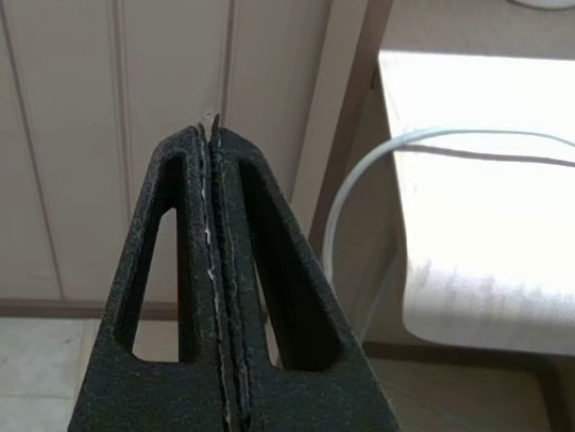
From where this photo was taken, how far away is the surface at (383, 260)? About 58.2 cm.
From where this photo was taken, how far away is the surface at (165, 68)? About 75.7 cm.
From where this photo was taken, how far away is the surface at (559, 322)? About 45.4 cm.
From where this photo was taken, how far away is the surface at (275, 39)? About 74.1 cm.
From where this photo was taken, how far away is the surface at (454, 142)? About 49.4 cm.
